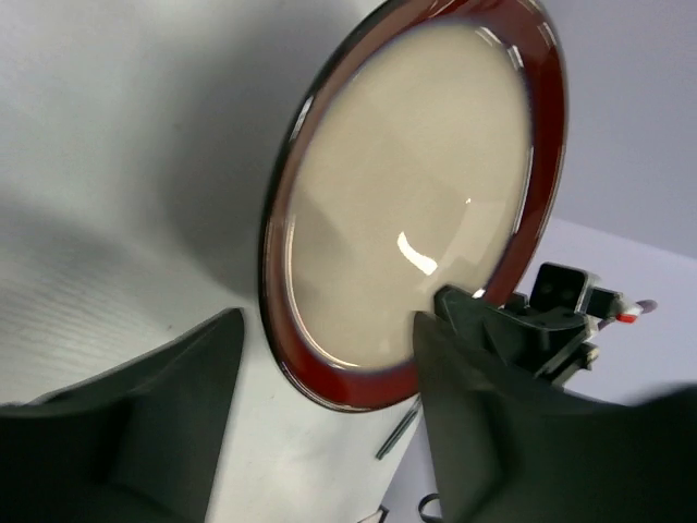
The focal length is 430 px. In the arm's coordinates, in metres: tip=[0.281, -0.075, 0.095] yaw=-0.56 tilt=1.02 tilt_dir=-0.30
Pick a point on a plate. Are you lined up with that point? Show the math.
Plate: pixel (420, 195)
Where the gripper would land if it went straight down: (175, 245)
Offset right in the picture ~ 0.107 m
Offset up in the picture ~ -0.005 m, after correcting for the viewing angle (in raw pixels, the point is above the landing spot)
Picture right, in the arm's axes = (cos(yaw), sin(yaw)) = (cos(-0.56), sin(-0.56)) = (0.847, -0.531)
Picture up, in the arm's axes = (-sin(yaw), cos(yaw)) = (0.531, 0.847)
Move = offset right * picture right + offset up * picture up = 0.107 * (0.847, -0.531) + (-0.005) * (0.531, 0.847) = (0.088, -0.061) m
Goal = tip + move = (0.281, -0.075) + (0.088, -0.061) = (0.369, -0.136) m
Distance to move = sqrt(0.088**2 + (-0.061)**2) = 0.107 m
Lined up (within 0.02 m)? 0.107 >= 0.02, so no
